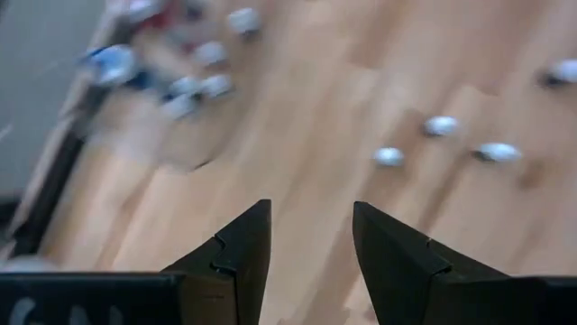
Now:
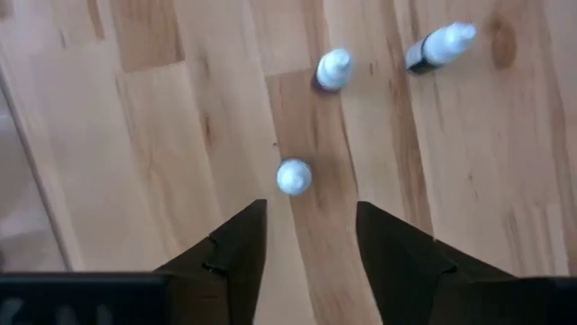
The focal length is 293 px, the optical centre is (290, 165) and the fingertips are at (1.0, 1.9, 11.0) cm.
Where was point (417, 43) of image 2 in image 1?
[485, 144]
